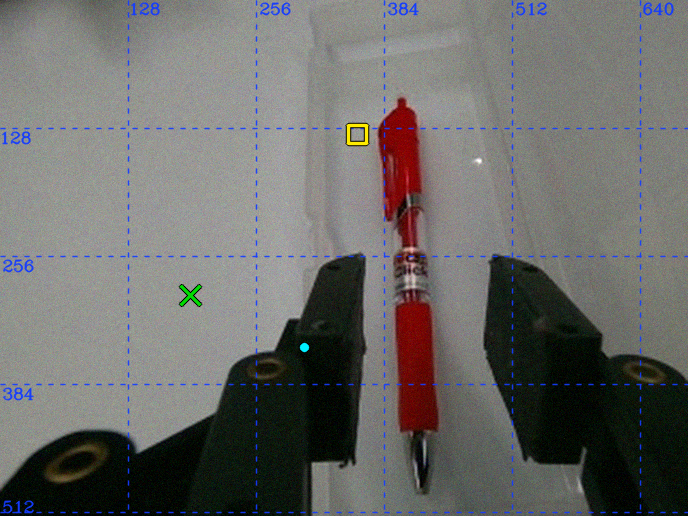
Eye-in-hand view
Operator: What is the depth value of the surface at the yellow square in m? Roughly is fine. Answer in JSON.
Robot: {"answer_m": 0.20}
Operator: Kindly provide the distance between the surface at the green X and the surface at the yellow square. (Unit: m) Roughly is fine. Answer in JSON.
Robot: {"answer_m": 0.10}
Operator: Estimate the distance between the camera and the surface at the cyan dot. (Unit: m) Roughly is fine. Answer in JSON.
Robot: {"answer_m": 0.08}
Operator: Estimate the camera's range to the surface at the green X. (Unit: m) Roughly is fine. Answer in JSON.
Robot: {"answer_m": 0.18}
